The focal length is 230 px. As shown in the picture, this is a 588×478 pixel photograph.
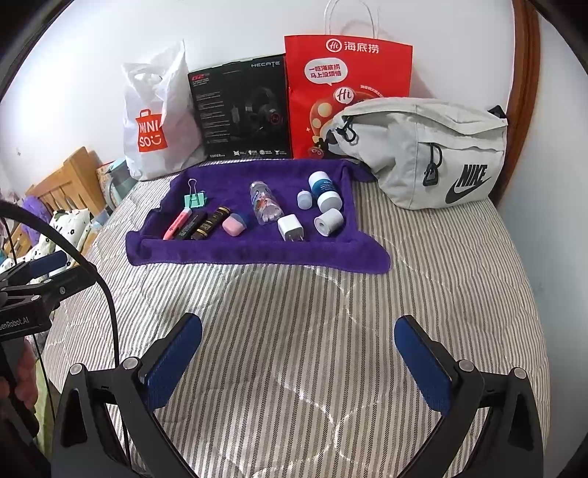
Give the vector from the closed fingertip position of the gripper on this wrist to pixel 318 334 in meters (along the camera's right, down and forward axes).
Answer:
(0.020, 0.055, 0.107)

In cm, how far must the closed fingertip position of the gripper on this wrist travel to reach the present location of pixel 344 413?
14.1

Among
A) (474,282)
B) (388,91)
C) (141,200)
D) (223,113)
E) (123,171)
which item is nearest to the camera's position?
(474,282)

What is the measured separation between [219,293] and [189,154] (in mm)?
380

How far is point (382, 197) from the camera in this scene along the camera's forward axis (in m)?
0.379

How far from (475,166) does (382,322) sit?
12.48 inches

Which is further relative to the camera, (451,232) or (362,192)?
(362,192)

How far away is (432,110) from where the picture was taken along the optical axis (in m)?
0.243

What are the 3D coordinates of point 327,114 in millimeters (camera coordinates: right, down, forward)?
(53, -252, 363)

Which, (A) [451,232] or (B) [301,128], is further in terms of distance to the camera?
(B) [301,128]

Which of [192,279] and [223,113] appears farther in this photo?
[223,113]

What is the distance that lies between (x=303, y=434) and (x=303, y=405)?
0.032 meters

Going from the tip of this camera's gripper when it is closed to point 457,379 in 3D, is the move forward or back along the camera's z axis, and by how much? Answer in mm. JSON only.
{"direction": "back", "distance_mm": 73}

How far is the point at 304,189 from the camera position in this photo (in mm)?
391

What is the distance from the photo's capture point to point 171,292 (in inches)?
10.99

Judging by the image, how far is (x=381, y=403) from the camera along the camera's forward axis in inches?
7.08

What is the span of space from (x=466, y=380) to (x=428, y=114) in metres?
0.331

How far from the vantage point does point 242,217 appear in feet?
1.171

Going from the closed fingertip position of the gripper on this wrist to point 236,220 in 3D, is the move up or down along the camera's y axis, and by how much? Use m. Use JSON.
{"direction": "up", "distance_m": 0.081}

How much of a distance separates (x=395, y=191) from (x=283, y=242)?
0.210 metres

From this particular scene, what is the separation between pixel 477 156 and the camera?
0.925ft

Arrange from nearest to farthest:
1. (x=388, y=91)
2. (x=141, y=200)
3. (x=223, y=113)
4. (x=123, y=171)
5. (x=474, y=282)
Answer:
(x=474, y=282), (x=388, y=91), (x=223, y=113), (x=141, y=200), (x=123, y=171)

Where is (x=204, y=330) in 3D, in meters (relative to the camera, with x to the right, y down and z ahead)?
(-0.113, 0.095, 0.243)

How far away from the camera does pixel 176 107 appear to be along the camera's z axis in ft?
1.166

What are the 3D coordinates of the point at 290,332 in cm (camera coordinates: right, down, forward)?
(-1.0, 9.1, 24.0)

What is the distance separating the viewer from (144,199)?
0.436 meters

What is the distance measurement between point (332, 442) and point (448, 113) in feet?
1.612
